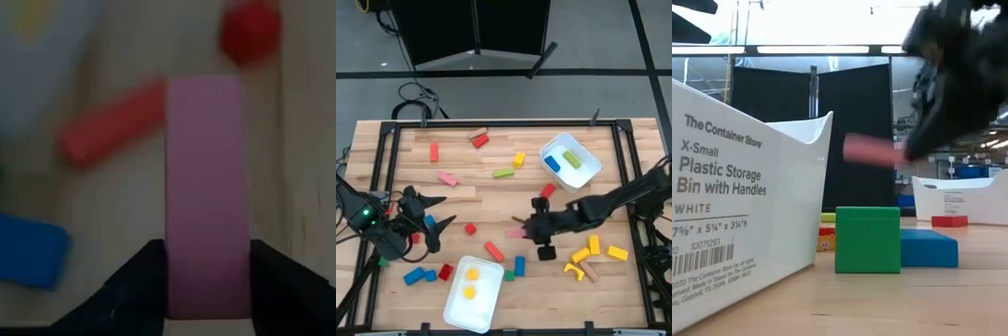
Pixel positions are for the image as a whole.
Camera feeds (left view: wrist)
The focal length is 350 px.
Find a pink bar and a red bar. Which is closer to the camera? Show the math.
Pink bar: pixel (203, 183), depth ~ 10.1 cm
Red bar: pixel (111, 125), depth ~ 20.0 cm
Compare the depths: 10.1 < 20.0
Answer: pink bar
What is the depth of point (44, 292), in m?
0.174
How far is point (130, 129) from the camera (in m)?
0.203
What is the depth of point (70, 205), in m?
0.193
